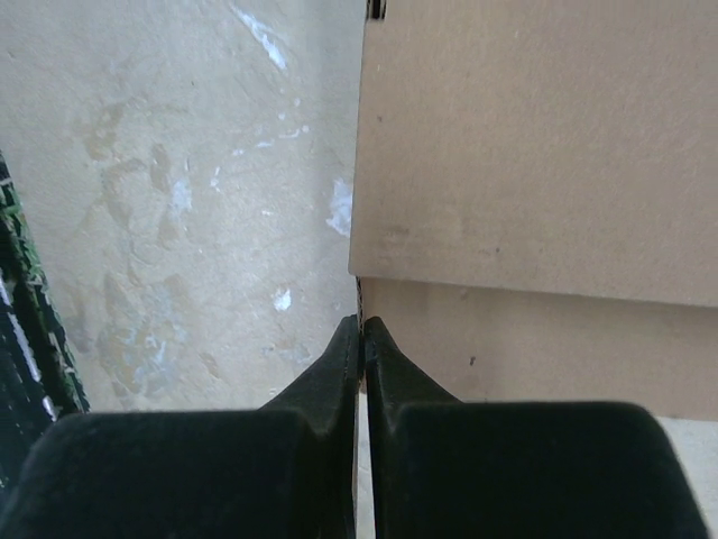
pixel (518, 75) depth from viewpoint (mm) = 98
camera distance difference pixel (53, 372) vs pixel (167, 56) (mm) = 48
depth to pixel (442, 66) (mm) = 99
pixel (311, 174) camera distance (mm) = 174
measured depth of pixel (295, 133) (mm) = 169
pixel (147, 122) camera range (mm) = 172
distance between pixel (442, 66) and pixel (53, 372) (mm) = 225
